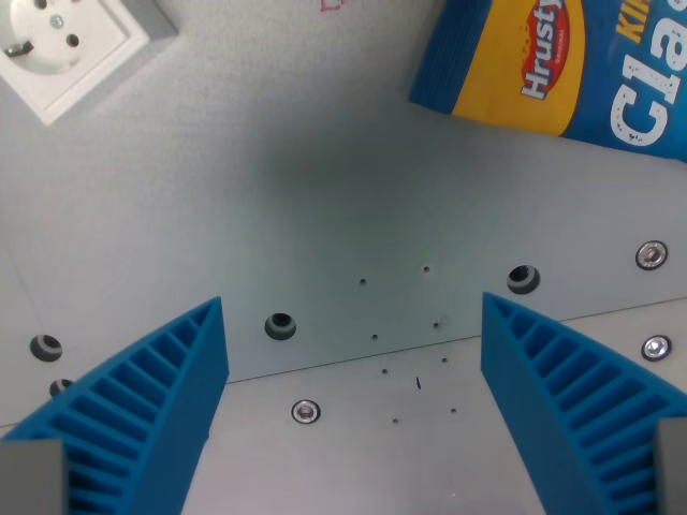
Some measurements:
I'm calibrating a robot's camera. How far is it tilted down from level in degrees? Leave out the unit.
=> 68
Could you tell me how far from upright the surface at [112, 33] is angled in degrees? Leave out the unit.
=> 87
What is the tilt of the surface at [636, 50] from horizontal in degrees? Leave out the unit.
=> 1
